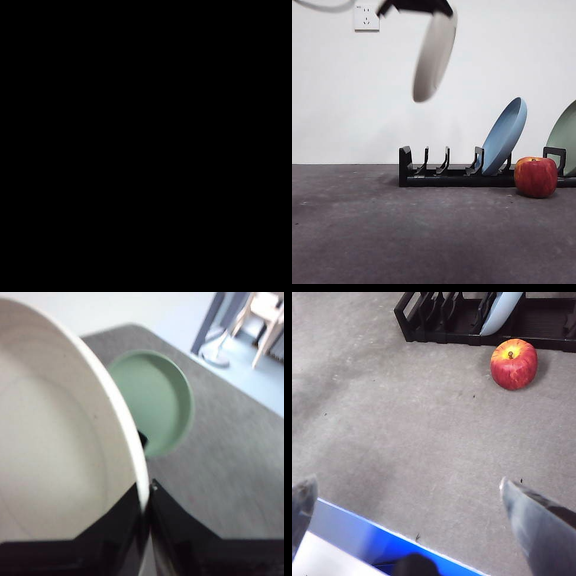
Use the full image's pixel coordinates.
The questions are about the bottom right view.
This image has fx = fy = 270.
the blue plate near (501, 312) sideways distance from gripper (centimeters; count right as positive) ... 13
finger-to-apple near (513, 363) gap (centimeters) ... 32
fingertips to the blue plate near (501, 312) along approach axis (centimeters) ... 32
